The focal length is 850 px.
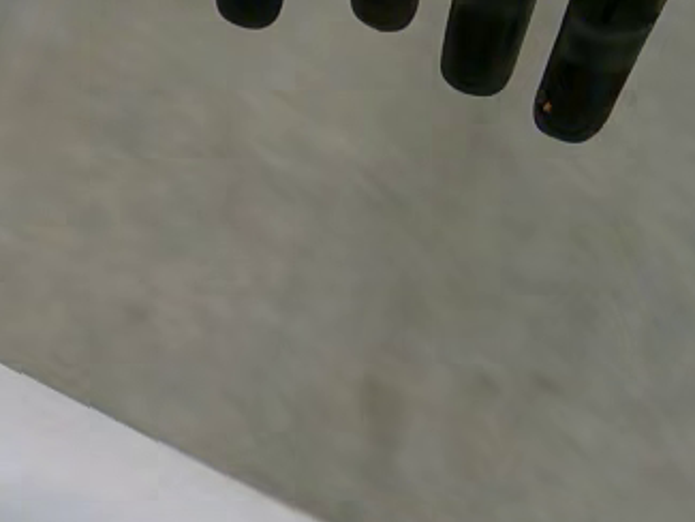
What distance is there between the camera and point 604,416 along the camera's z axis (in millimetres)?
613

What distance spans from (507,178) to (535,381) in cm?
15.0

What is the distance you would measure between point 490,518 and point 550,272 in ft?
0.607

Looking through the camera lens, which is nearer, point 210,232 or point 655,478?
point 655,478

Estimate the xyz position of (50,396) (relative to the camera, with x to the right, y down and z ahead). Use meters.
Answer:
(-0.275, 0.125, 0.746)

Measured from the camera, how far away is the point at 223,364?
0.713m

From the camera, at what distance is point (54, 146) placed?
2.599 ft

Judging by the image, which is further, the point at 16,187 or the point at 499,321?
the point at 16,187

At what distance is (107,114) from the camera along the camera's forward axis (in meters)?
0.772

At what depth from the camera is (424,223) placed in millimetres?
666

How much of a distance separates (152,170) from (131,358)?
17.1 centimetres

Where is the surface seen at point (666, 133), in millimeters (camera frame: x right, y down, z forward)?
(213, -85, 617)

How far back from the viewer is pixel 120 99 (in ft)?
2.523

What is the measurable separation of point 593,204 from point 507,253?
0.218 feet

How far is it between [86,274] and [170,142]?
14.8 cm

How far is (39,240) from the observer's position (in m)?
0.789

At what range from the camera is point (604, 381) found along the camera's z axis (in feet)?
2.018

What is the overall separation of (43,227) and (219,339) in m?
0.221

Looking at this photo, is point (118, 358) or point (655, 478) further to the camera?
point (118, 358)

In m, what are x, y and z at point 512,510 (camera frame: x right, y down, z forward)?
(0.119, 0.182, 0.627)

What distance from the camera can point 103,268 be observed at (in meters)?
0.762
